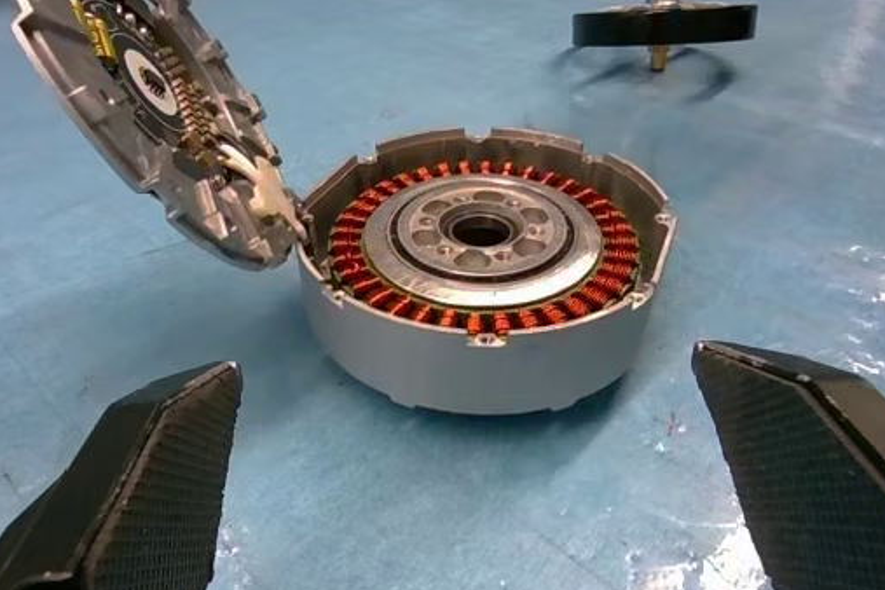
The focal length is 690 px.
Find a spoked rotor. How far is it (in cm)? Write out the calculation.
Pixel: (665, 23)
Edges: (573, 32), (754, 32)
Span in pixels = 754 − 573 = 181 px
True span ≈ 7.9 cm
Depth = focal length × true span / span in pixels = 690 × 7.9 / 181 = 30.1 cm
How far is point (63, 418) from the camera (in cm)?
16.4
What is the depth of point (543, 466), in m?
0.152
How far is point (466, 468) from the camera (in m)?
0.152
